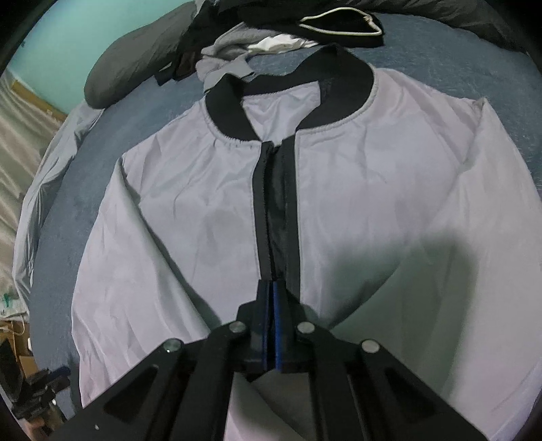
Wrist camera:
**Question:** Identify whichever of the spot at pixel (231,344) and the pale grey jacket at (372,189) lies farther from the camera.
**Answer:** Looks like the pale grey jacket at (372,189).

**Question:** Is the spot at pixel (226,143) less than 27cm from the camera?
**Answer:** Yes

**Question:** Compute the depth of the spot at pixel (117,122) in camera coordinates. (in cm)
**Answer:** I'd estimate 43.4cm.

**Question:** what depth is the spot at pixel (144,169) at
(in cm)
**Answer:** Estimated at 18.5cm.

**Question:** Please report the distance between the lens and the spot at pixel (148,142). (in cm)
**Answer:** 19.5cm or so.

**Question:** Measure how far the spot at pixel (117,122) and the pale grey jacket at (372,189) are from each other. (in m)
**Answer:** Approximately 0.681m.

